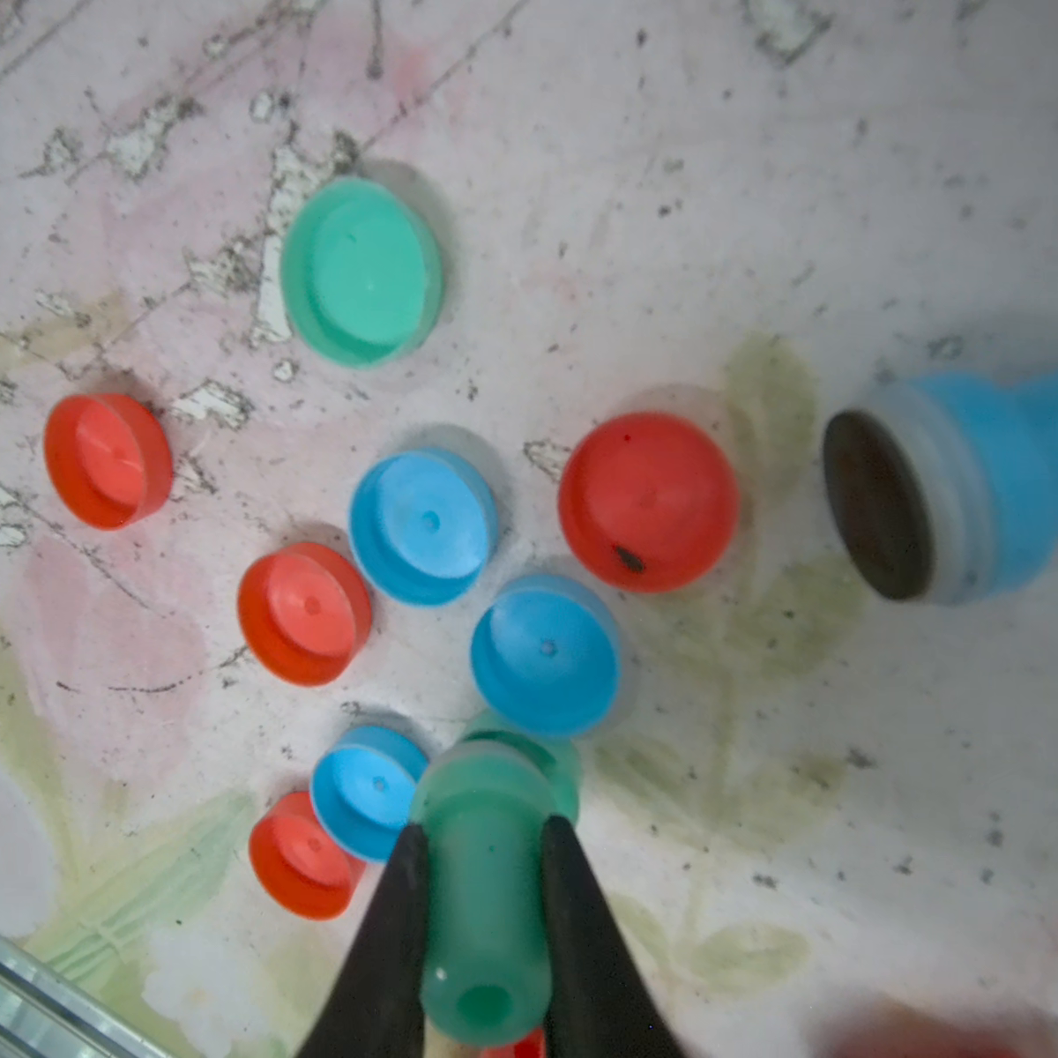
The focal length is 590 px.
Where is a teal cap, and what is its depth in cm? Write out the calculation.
Location: (363, 262)
Opposite edges: (306, 342), (414, 211)
Apparent size = √((414 − 306)² + (342 − 211)²) = 170 px
True size ≈ 2.8 cm
Depth = focal length × true size ÷ apparent size = 590 × 2.8 ÷ 170 = 9.7 cm
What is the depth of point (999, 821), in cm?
9.4
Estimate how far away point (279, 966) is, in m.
0.155
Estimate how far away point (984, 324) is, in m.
0.079
